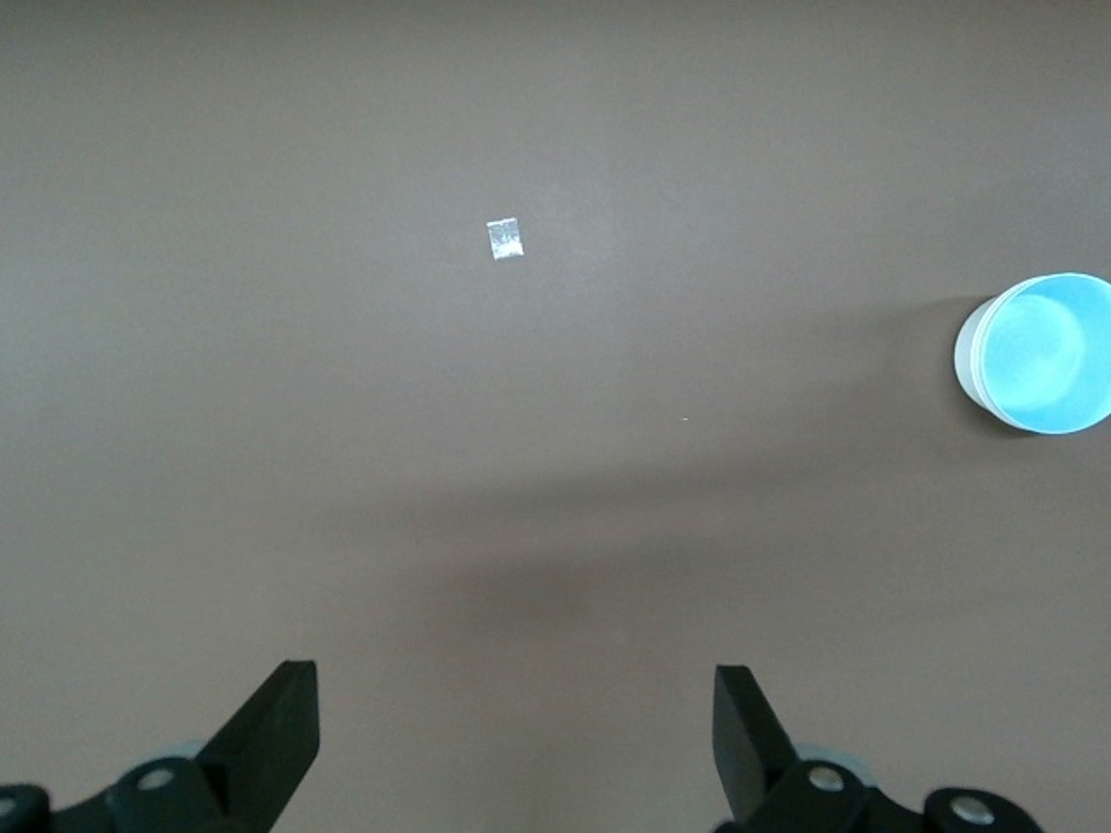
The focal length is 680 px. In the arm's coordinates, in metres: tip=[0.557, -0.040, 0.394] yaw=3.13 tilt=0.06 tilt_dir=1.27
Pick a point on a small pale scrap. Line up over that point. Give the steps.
Small pale scrap: pixel (507, 243)
Where the gripper would land: (557, 428)
Error right in the image ≈ -0.037 m
Error up in the image ≈ 0.152 m
Image right, in the arm's axes = (cos(yaw), sin(yaw)) = (cos(3.13), sin(3.13)) = (-1.000, 0.012)
Image up, in the arm's axes = (-sin(yaw), cos(yaw)) = (-0.012, -1.000)
Move = error right × image right + error up × image up = -0.037 × (-1.000, 0.012) + 0.152 × (-0.012, -1.000) = (0.035, -0.152) m
Target = tip + move = (0.557, -0.040) + (0.035, -0.152) = (0.592, -0.192) m
Length of the move = √(0.035² + (-0.152)²) = 0.156 m
Lined up already (within 0.02 m)? 0.156 ≥ 0.02, so no
